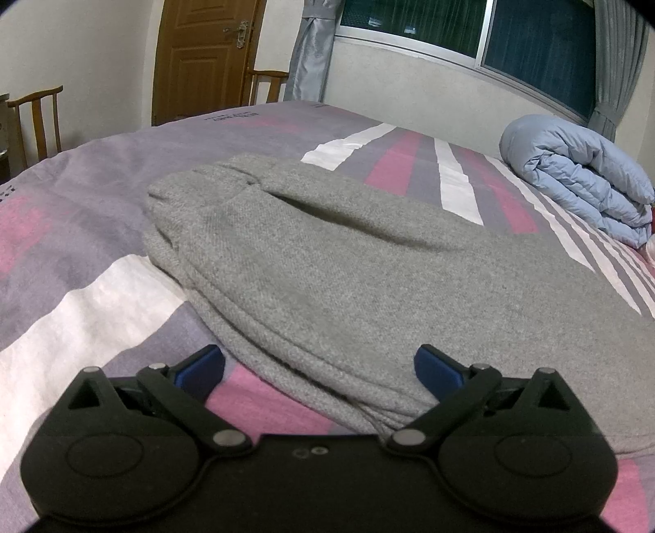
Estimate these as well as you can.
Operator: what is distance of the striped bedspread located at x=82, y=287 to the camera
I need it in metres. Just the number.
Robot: 0.135
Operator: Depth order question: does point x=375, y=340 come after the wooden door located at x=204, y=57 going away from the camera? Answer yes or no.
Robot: no
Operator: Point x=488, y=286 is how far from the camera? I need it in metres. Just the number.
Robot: 0.189
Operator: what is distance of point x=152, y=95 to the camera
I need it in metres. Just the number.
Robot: 1.633
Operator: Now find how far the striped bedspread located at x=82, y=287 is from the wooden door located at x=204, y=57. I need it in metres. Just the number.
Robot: 1.974
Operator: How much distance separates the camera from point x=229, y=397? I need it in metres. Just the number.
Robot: 0.111
